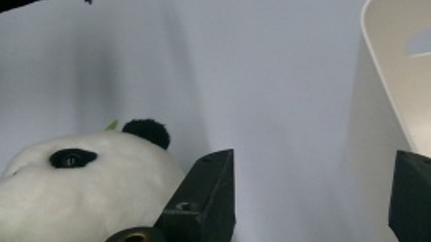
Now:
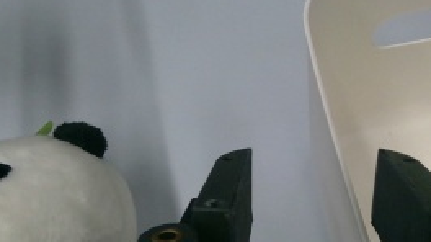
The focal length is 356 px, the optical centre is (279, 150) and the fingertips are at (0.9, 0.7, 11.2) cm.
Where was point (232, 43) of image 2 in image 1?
[267, 58]
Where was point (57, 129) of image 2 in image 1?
[127, 125]
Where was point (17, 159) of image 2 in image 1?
[101, 147]
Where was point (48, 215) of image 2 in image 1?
[133, 192]
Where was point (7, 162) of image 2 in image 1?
[92, 149]
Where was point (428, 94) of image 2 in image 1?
out of view
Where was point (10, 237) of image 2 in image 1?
[105, 209]
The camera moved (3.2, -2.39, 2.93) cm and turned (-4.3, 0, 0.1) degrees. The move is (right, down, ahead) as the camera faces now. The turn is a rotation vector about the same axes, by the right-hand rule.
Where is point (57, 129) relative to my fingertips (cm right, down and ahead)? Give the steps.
In image 1: (127, 125)
Lens distortion: small
Corrected for the turn = (127, 125) rotated by (4.3, 0, -0.1) degrees = (126, 98)
Parallax in x = 126 - 57 = 69 px
Pixels from centre = 126 - 279 = -153 px
Depth = (focal length * move right - pixels from centre * move ahead) / parallax = (356 * 3.2 - (-153) * 2.93) / 69 = (1139.2 - (-448.29)) / 69 = 1587.49 / 69 = 23.0 cm
Right of the camera = (x - centre x) * depth / focal length = (57 - 279) * 23.0 / 356 = -14.3 cm
Down from the camera = (y - centre y) * depth / focal length = (129 - 150) * 23.0 / 356 = -1.4 cm
Offset = (right, down, depth) - fingertips = (-14.3, -1.4, 23.0) - (0.9, 0.7, 11.2) = (-15.2, -2.1, 11.8) cm
Between the fingers? no
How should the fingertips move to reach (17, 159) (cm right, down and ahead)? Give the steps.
In image 1: (101, 147)
Lens distortion: small
Corrected for the turn = (101, 147) rotated by (4.3, 0, -0.1) degrees = (100, 121)
Parallax in x = 100 - 17 = 83 px
Pixels from centre = 100 - 279 = -179 px
Depth = (focal length * move right - pixels from centre * move ahead) / parallax = (356 * 3.2 - (-179) * 2.93) / 83 = (1139.2 - (-524.47)) / 83 = 1663.67 / 83 = 20.0 cm
Right of the camera ≈ -14.9 cm
Down from the camera ≈ 0.5 cm
Offset = (right, down, depth) - fingertips = (-14.9, 0.5, 20.0) - (0.9, 0.7, 11.2) = (-15.8, -0.2, 8.8) cm
Between the fingers? no
